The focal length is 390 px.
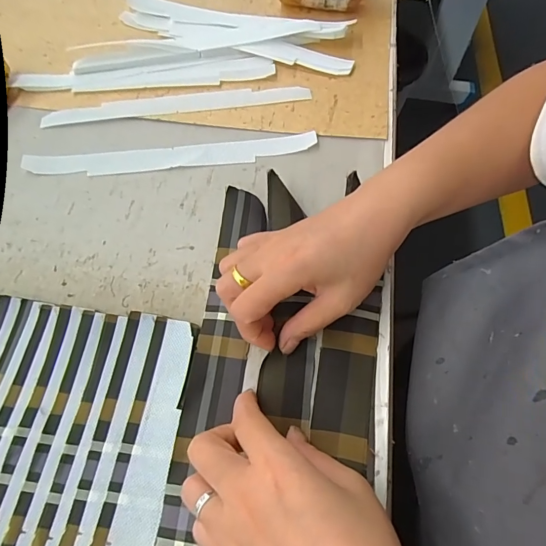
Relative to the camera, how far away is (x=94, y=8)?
457 mm

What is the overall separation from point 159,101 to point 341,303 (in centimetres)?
28.6

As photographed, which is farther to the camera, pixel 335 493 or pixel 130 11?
pixel 130 11

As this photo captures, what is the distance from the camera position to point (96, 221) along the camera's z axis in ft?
1.06

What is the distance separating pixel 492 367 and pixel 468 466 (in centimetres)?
4.8

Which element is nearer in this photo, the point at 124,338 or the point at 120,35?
the point at 124,338

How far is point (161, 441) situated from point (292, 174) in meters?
0.23

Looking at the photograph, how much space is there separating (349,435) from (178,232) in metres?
0.20

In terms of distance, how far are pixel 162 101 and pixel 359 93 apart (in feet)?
0.64

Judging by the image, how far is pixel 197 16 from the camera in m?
0.44

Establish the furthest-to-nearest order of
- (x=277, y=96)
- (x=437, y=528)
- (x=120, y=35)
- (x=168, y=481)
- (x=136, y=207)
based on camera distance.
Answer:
(x=120, y=35), (x=277, y=96), (x=136, y=207), (x=168, y=481), (x=437, y=528)

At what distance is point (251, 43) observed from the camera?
415 millimetres

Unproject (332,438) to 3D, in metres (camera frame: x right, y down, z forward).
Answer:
(0.036, 0.098, 0.233)

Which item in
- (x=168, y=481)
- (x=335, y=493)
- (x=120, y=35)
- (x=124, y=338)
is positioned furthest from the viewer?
(x=120, y=35)

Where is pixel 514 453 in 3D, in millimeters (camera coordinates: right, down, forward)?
(101, 75, 165)

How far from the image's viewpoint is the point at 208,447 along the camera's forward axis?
0.20 m

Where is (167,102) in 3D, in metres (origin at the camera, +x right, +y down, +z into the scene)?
(-0.105, -0.169, 0.390)

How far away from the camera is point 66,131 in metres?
0.37

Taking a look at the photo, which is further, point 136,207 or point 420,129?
point 420,129

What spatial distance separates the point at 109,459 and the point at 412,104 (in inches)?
57.56

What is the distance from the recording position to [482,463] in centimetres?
18.0

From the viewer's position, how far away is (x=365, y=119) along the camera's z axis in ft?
1.20

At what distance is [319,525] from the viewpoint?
0.533 feet
